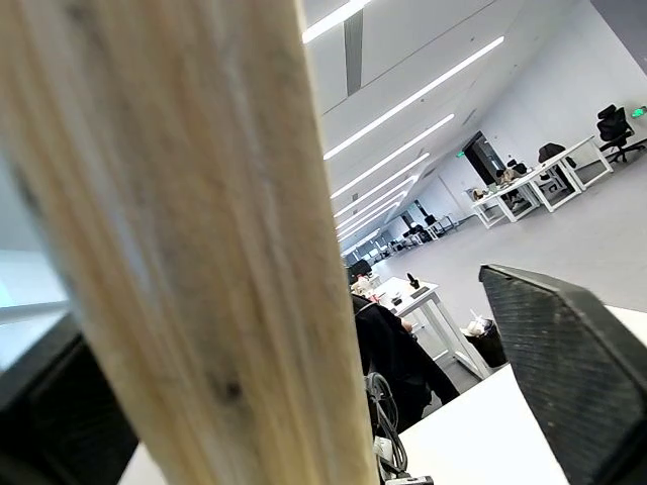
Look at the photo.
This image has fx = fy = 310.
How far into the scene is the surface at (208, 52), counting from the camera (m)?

0.038m

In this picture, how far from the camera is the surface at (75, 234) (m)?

0.042m

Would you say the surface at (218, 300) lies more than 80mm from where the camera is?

no

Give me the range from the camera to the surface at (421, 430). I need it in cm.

69.3cm

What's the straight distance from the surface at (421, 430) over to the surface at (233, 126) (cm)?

79.6cm

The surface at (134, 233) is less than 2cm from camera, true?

no

